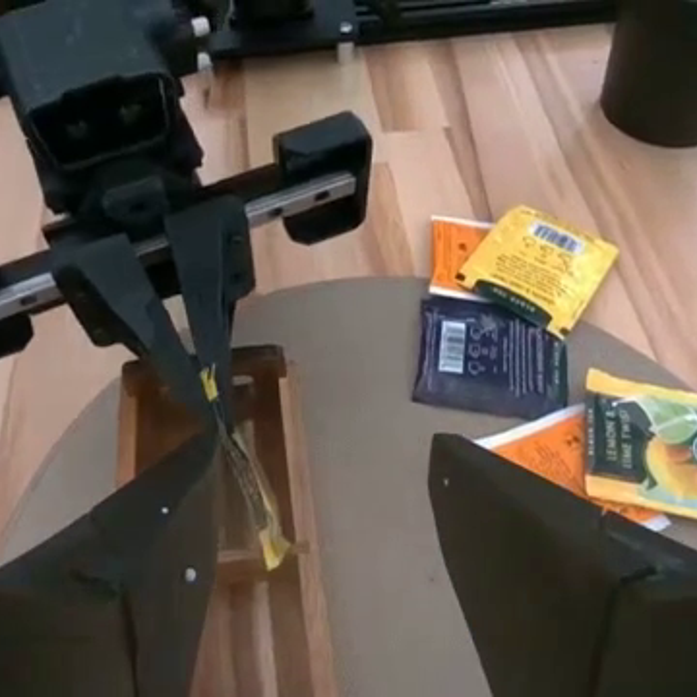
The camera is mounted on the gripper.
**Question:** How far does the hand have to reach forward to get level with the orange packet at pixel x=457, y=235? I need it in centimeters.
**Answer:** 27.4 cm

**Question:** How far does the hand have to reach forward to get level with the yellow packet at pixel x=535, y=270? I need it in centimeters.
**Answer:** 24.2 cm

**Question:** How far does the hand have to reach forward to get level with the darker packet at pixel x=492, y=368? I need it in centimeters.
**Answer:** 20.0 cm

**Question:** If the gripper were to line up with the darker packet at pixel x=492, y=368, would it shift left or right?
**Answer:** right

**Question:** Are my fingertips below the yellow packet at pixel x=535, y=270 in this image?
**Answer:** yes

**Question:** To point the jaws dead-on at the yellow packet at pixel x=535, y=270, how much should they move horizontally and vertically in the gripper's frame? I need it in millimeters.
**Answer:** 133 mm to the right; 23 mm down

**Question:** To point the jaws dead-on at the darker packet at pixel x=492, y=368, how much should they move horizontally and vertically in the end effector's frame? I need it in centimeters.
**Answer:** 10.1 cm to the right; 6.4 cm down

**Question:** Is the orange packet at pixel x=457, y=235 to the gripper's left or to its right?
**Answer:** right

